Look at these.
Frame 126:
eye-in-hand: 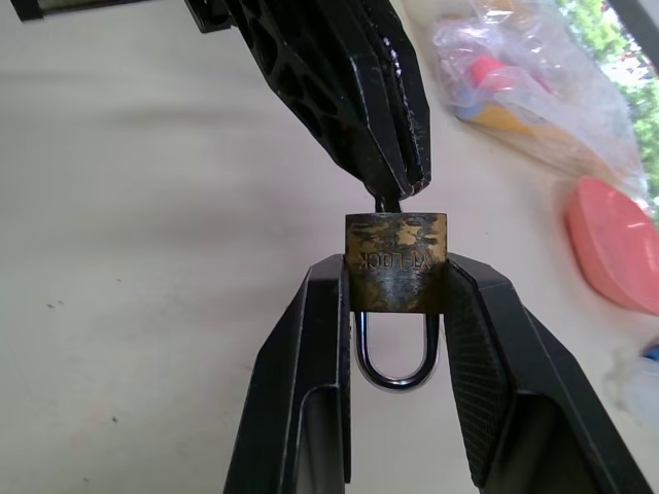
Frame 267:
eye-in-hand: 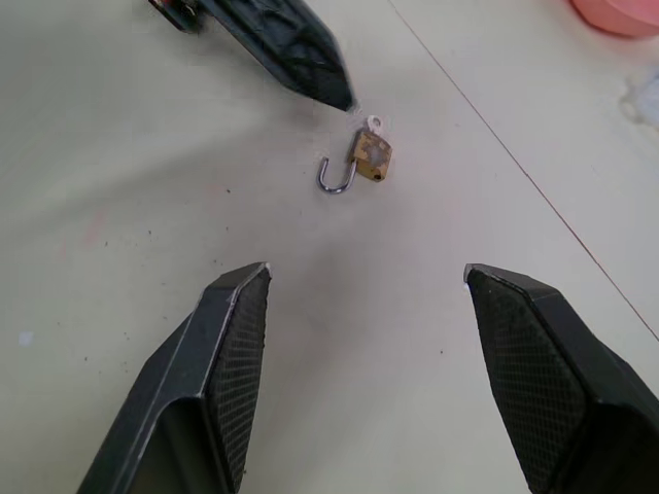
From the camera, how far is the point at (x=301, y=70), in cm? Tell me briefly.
It's roughly 19.6 centimeters from the lens.
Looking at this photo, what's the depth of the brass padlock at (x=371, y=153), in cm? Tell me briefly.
I'd say 22.9 centimeters.
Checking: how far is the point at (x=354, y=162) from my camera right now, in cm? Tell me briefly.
The camera is 22.6 centimeters from the point at (x=354, y=162).
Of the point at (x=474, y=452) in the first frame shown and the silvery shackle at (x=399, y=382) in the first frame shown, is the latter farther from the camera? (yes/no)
Yes.
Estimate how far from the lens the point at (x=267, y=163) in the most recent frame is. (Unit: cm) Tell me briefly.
Somewhere near 21.4 centimeters.
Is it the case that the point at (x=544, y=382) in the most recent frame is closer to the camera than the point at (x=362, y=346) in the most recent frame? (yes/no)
Yes.
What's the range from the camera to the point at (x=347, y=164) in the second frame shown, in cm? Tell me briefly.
Close to 22.8 centimeters.
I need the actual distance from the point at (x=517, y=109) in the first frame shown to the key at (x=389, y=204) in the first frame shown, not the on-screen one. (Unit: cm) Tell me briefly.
Straight line: 34.5 centimeters.
